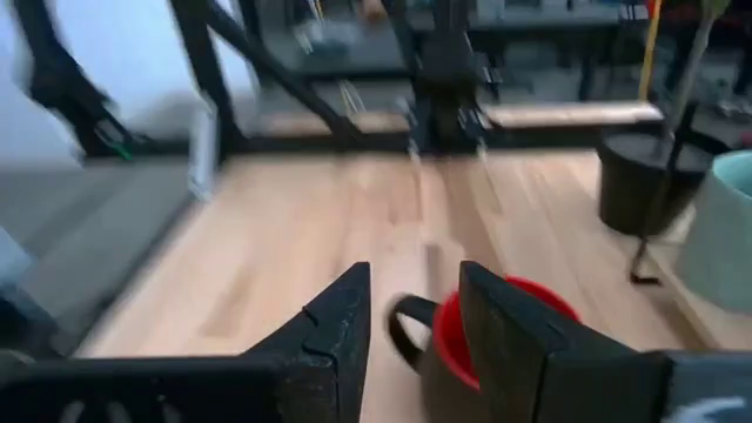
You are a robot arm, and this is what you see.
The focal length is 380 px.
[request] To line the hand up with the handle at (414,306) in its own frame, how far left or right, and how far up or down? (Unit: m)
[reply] 0.013 metres to the right; 0.097 metres down
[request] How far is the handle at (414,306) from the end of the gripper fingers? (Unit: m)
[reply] 0.161 metres
